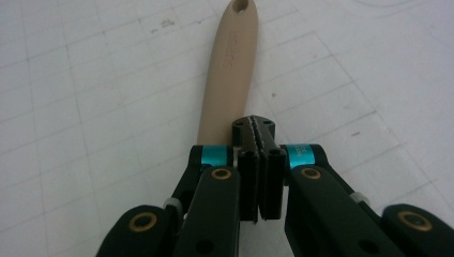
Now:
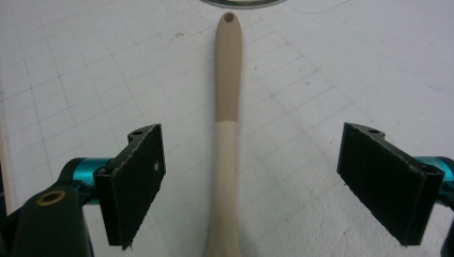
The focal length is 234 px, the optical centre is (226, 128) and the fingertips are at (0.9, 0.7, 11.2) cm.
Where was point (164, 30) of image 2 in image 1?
[147, 14]
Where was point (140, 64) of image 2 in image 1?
[103, 67]
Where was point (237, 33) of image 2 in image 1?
[250, 30]
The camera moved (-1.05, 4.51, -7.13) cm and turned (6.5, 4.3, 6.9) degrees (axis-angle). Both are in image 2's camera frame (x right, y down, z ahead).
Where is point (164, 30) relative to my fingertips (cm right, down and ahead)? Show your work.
Same point in image 1: (147, 14)
Lens distortion: small
With the camera's turn undone = (147, 14) rotated by (-6.5, -4.3, -6.9) degrees = (119, 53)
Shift in x = 119 − 164 = -45 px
Pixels from centre = 119 − 226 = -107 px
Depth = (focal length × move right − pixels from centre × move ahead) / shift = (234 × (-1.05) − (-107) × (-7.13)) / (-45) = (-245.7 − 762.91) / (-45) = -1008.61 / (-45) = 22.4 cm
Right of the camera = (x − centre x) × depth / focal length = (164 − 226) × 22.4 / 234 = -5.9 cm
Down from the camera = (y − centre y) × depth / focal length = (30 − 128) × 22.4 / 234 = -9.4 cm
From the fingertips = (right, down, depth) − fingertips = (-5.9, -9.4, 22.4) − (0.9, 0.7, 11.2) = (-6.8, -10.1, 11.2) cm
Is that point where the fingertips would close? no
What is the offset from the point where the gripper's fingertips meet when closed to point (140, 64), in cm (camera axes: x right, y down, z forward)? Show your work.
Same point in image 1: (103, 67)
Lens distortion: small
With the camera's turn undone = (103, 67) rotated by (-6.5, -4.3, -6.9) degrees = (77, 109)
Shift in x = 77 − 140 = -63 px
Pixels from centre = 77 − 226 = -149 px
Depth = (focal length × move right − pixels from centre × move ahead) / shift = (234 × (-1.05) − (-149) × (-7.13)) / (-63) = (-245.7 − 1062.37) / (-63) = -1308.07 / (-63) = 20.8 cm
Right of the camera = (x − centre x) × depth / focal length = (140 − 226) × 20.8 / 234 = -7.6 cm
Down from the camera = (y − centre y) × depth / focal length = (64 − 128) × 20.8 / 234 = -5.7 cm
From the fingertips = (right, down, depth) − fingertips = (-7.6, -5.7, 20.8) − (0.9, 0.7, 11.2) = (-8.5, -6.4, 9.6) cm
Is that point where the fingertips would close? no
